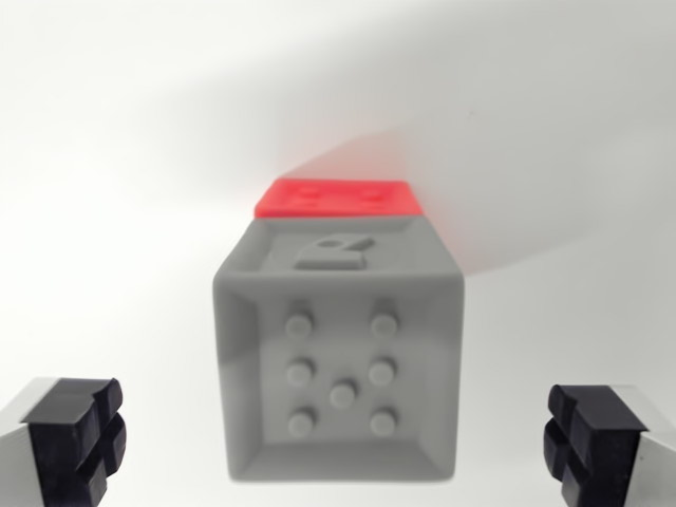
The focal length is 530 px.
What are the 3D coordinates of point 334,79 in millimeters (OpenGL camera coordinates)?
(-4, 68, -206)

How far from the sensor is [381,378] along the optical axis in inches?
4.96

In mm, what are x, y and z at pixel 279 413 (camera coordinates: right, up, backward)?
(-16, -38, -130)

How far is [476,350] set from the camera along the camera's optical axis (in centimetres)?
23.7

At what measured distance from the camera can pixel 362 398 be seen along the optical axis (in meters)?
0.129

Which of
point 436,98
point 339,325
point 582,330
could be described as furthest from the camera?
point 582,330

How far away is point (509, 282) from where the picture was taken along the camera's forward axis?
0.228 meters

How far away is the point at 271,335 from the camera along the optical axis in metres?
0.124

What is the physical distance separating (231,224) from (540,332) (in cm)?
14.1

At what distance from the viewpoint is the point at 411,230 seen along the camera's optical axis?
0.156 m

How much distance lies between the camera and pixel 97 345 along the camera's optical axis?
0.237 metres

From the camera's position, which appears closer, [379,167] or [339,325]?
[339,325]

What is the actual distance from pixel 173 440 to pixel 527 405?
0.164 metres

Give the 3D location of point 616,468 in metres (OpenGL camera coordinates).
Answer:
(0.046, -0.036, -0.091)

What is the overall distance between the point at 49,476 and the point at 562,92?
0.203 m

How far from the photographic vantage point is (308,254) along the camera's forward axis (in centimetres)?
13.6

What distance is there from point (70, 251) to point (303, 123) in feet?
0.367

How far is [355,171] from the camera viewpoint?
21.5 centimetres

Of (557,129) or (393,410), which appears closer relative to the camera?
(393,410)

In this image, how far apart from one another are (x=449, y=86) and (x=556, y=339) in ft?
0.388

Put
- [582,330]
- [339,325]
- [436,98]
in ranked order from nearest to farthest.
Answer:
[339,325]
[436,98]
[582,330]

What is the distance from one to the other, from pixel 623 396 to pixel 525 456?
0.168 m

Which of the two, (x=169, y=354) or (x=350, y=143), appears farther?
(x=169, y=354)
